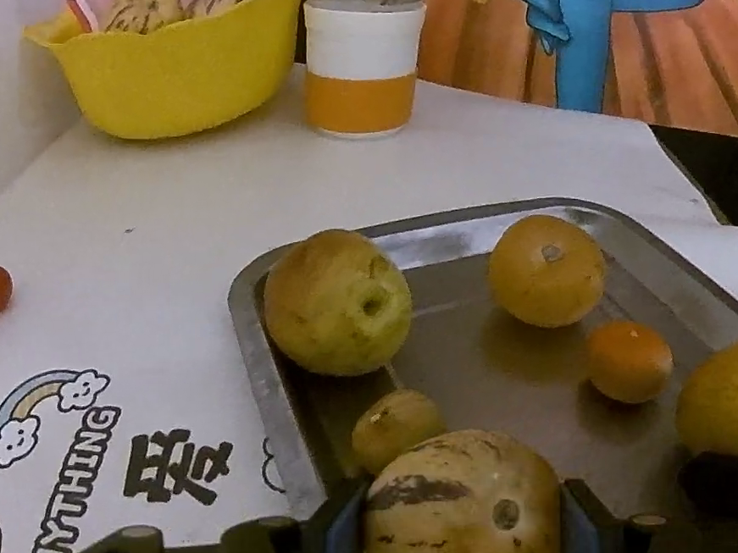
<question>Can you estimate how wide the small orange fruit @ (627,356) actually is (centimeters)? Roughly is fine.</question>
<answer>It's about 3 centimeters across.</answer>
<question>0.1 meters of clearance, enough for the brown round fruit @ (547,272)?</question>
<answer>Yes</answer>
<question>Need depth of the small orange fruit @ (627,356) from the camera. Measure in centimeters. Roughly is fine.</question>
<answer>About 22 centimeters.</answer>
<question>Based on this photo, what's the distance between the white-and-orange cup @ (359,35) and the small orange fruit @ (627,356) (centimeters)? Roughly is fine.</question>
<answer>It's about 28 centimeters.</answer>
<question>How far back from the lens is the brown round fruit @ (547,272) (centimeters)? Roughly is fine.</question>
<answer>It's 25 centimeters away.</answer>
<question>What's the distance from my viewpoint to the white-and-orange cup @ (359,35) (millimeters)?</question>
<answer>About 369 millimeters from the camera.</answer>
